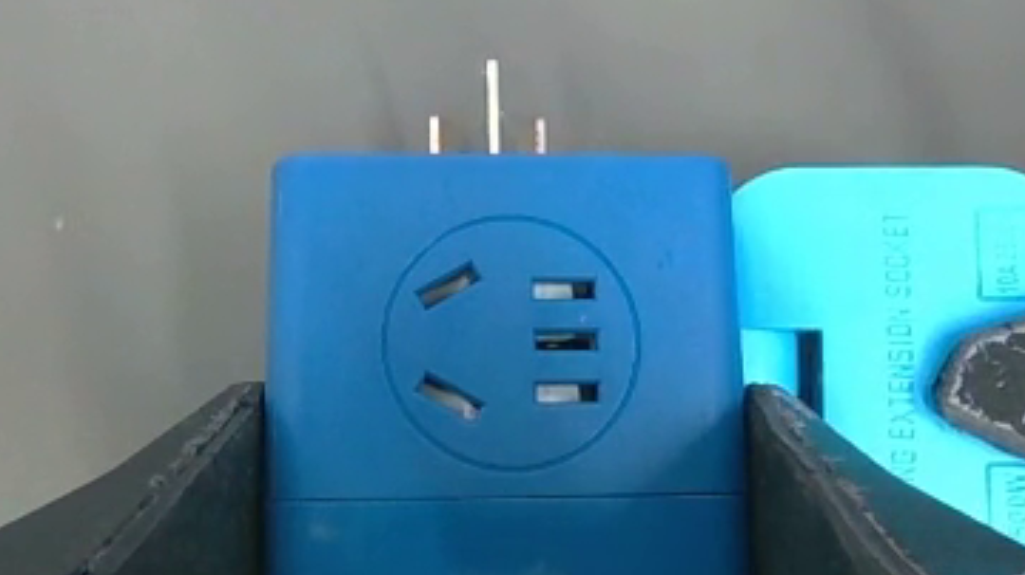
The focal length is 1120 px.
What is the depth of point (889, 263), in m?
0.162
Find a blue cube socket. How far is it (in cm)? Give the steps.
Location: (502, 334)
Edges: (269, 395), (738, 395)
Size in pixels = 738 - 269 = 469 px
Actual size ≈ 5.6 cm
Distance = focal length * actual size / size in pixels = 1120 * 5.6 / 469 = 13.4 cm
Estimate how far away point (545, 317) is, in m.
0.133
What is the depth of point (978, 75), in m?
0.212
